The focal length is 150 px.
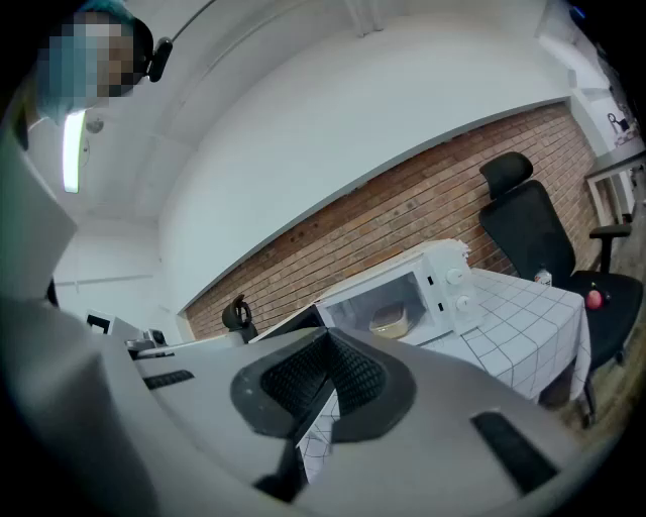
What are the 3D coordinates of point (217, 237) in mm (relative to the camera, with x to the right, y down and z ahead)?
(-916, -142, 1117)

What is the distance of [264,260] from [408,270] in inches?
39.67

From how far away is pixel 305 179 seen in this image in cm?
81.0

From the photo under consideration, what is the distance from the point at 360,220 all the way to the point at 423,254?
0.538 meters

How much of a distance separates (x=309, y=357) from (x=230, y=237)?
1224mm

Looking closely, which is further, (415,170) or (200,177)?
(200,177)

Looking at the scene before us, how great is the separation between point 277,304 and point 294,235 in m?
0.534

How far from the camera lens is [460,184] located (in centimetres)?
63.4

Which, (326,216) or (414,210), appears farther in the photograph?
(326,216)

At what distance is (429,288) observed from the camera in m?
0.347

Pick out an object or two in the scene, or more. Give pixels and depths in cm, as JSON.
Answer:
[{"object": "container", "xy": [388, 321], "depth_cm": 41.9}]

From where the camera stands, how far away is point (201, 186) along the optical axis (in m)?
1.235

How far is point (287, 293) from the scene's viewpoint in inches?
41.38

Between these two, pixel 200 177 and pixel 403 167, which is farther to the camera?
pixel 200 177

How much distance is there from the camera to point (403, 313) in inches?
16.11

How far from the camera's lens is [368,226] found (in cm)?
83.2

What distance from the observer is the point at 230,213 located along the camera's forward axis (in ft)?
3.431

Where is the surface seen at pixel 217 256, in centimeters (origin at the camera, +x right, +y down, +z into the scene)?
(-92.3, 1.9, 112.8)
